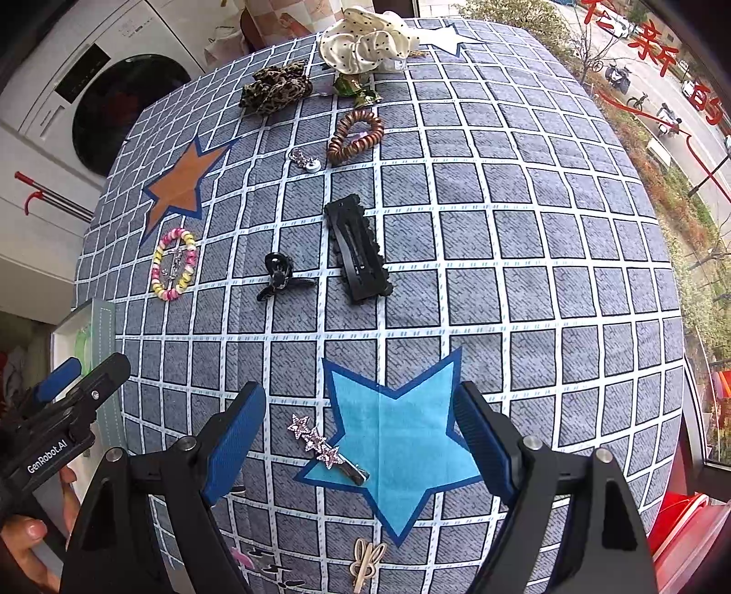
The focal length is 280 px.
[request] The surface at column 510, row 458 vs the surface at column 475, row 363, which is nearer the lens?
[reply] the surface at column 510, row 458
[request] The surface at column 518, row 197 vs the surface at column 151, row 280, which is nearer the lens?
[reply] the surface at column 518, row 197
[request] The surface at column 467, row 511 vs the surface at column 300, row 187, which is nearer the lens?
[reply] the surface at column 467, row 511
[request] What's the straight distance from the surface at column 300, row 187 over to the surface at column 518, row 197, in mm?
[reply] around 170 mm
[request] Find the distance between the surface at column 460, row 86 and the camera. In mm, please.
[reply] around 205 mm
